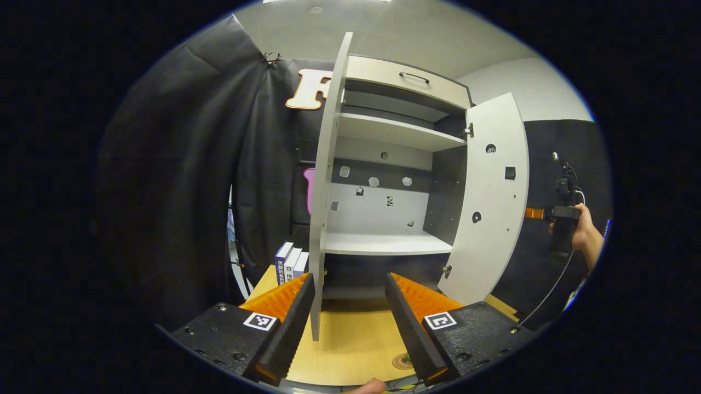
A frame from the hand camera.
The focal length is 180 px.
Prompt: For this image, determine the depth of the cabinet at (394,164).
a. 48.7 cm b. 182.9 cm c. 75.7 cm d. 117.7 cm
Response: c. 75.7 cm

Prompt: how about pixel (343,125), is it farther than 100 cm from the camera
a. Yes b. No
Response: b. No

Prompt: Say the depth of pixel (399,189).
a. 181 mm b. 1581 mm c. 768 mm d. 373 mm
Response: c. 768 mm

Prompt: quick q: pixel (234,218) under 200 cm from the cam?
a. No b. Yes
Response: b. Yes

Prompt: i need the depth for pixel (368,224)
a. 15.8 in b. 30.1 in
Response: b. 30.1 in

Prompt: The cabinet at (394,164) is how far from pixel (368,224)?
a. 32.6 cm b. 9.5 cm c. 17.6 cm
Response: a. 32.6 cm

